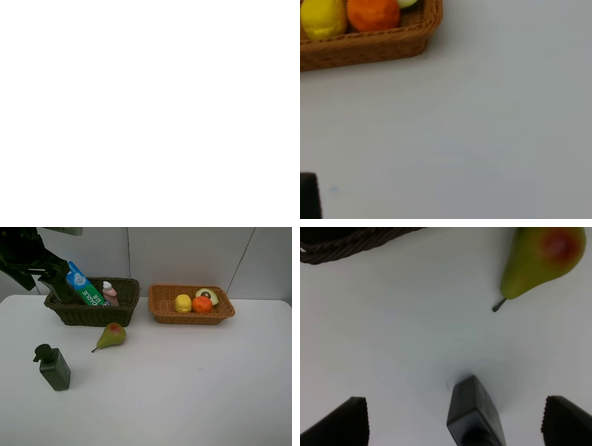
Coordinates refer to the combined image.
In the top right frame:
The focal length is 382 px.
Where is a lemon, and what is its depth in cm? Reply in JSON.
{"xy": [322, 14], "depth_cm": 52.0}
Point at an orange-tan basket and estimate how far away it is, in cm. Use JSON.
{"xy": [341, 51], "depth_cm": 51.1}
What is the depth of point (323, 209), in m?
0.409
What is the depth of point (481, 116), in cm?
46.9
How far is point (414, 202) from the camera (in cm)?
40.3
